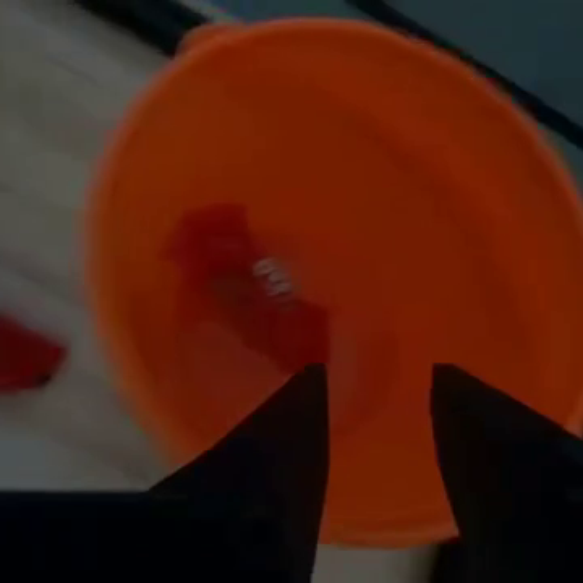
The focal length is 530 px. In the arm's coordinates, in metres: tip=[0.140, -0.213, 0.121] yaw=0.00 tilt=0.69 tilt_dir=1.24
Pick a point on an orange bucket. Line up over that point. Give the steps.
Orange bucket: at (347, 277)
Where the gripper would land: (280, 421)
Offset right in the picture ≈ 0.021 m
Offset up in the picture ≈ 0.058 m
Picture right, in the arm's axes = (cos(yaw), sin(yaw)) = (cos(0.00), sin(0.00)) = (1.000, 0.000)
Picture up, in the arm's axes = (-sin(yaw), cos(yaw)) = (0.000, 1.000)
Move = offset right * picture right + offset up * picture up = 0.021 * (1.000, 0.000) + 0.058 * (0.000, 1.000) = (0.021, 0.058) m
Goal = tip + move = (0.140, -0.213) + (0.021, 0.058) = (0.161, -0.155) m
Length of the move = sqrt(0.021^2 + 0.058^2) = 0.062 m
Already lined up (within 0.02 m)? 0.062 >= 0.02, so no
